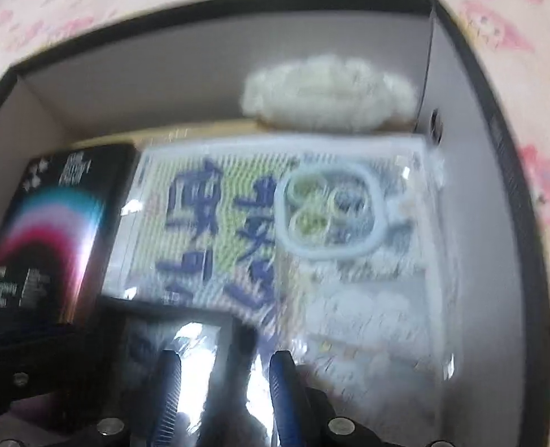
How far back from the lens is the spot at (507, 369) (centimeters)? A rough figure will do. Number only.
8

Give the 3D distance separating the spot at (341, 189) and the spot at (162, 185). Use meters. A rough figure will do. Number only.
0.10

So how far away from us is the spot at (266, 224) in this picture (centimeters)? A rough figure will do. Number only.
17

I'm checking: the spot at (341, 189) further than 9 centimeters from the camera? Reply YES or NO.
YES

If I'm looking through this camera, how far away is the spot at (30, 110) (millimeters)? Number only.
218

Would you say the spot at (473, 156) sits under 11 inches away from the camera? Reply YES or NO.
YES

